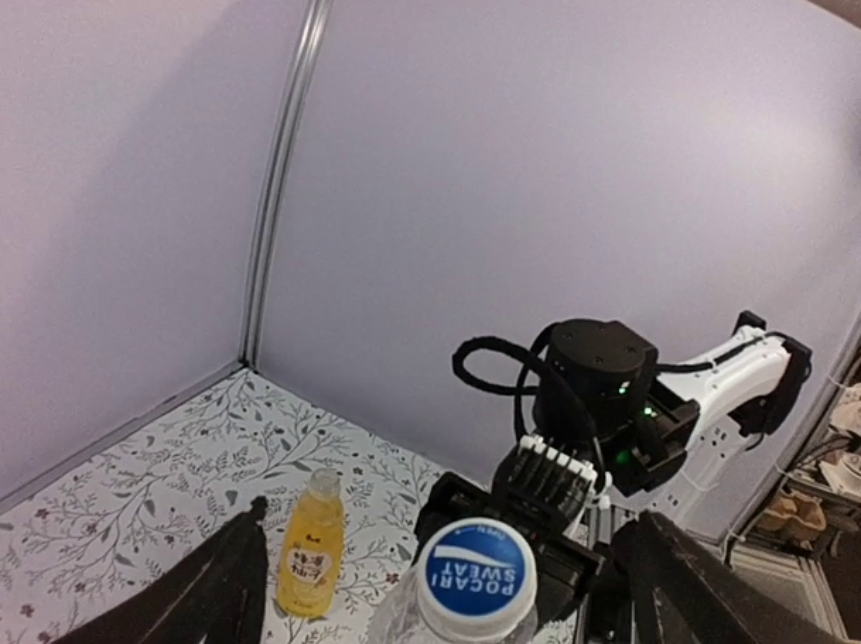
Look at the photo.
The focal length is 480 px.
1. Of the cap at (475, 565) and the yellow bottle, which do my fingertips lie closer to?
cap
